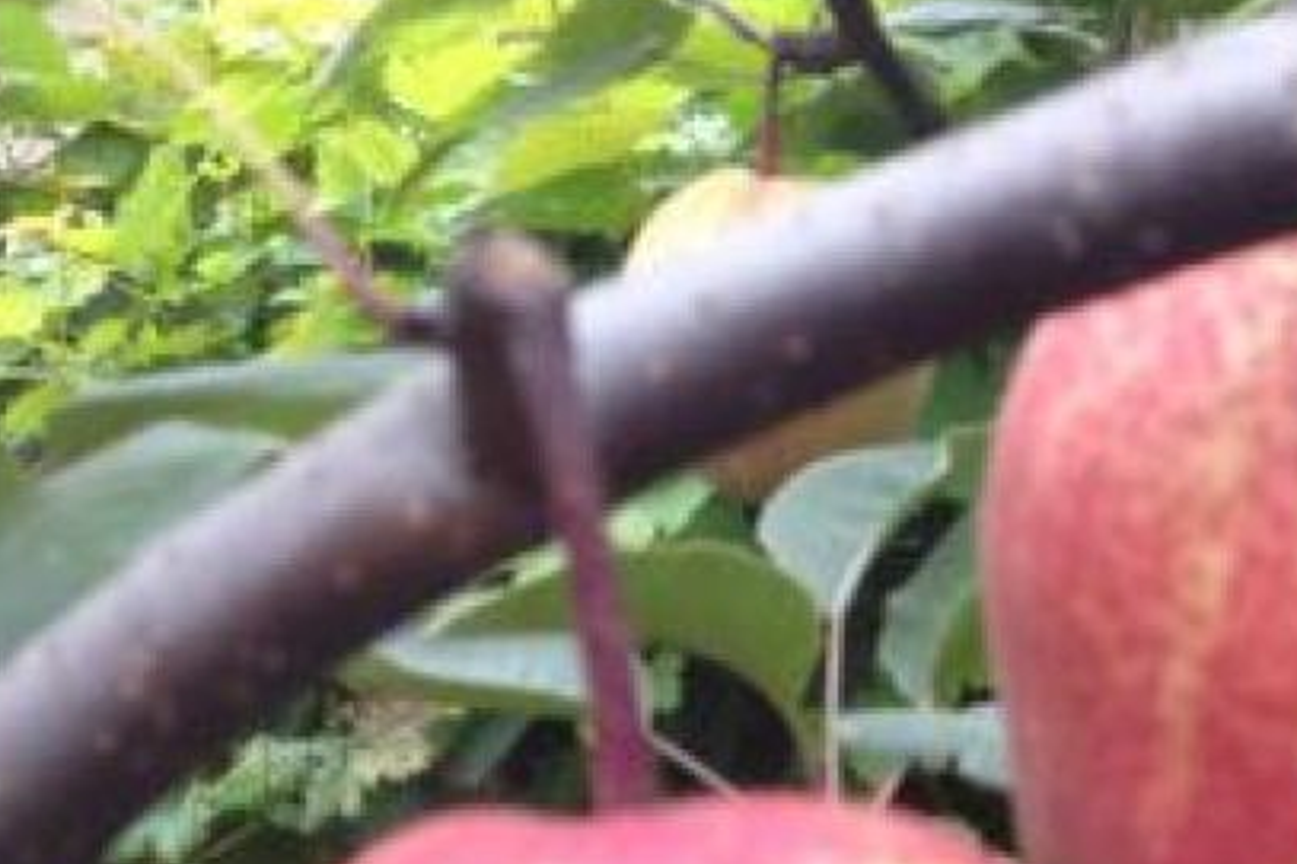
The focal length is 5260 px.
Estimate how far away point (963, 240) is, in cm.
36.9
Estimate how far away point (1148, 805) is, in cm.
42.6
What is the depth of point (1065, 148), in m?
0.368
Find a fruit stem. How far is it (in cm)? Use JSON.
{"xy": [556, 476], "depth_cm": 36.1}
